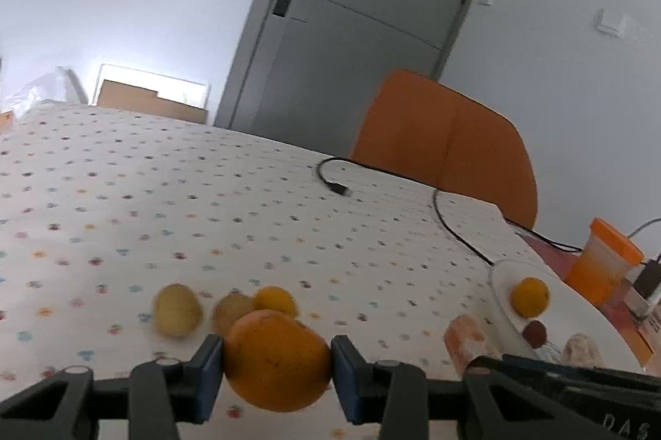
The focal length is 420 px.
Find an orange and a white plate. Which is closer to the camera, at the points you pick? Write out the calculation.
Orange: pixel (276, 362), depth ≈ 13.1 cm
White plate: pixel (568, 315), depth ≈ 35.7 cm
Compare the depths: 13.1 < 35.7
Answer: orange
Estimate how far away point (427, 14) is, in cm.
149.9
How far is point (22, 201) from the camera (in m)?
0.255
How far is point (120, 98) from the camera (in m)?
1.473
